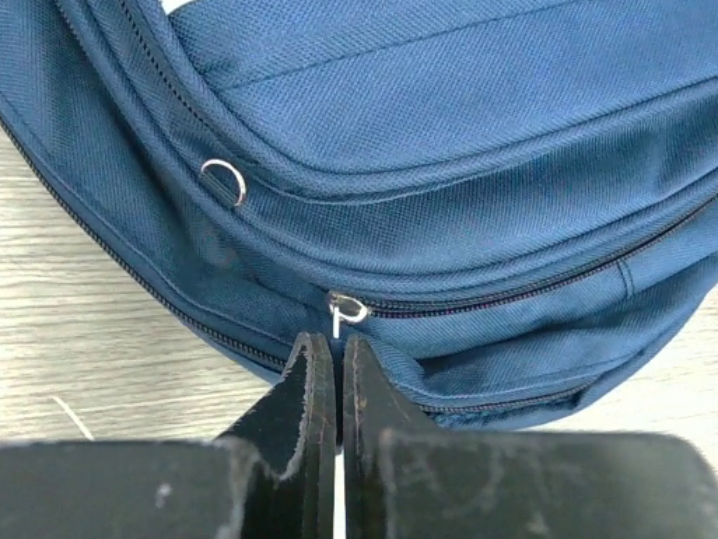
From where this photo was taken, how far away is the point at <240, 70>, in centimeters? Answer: approximately 13.1 cm
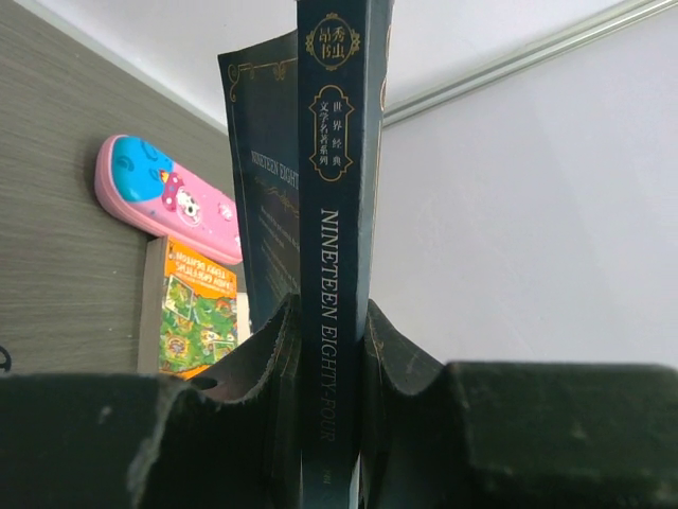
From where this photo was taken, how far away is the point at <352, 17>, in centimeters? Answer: approximately 7.9 cm
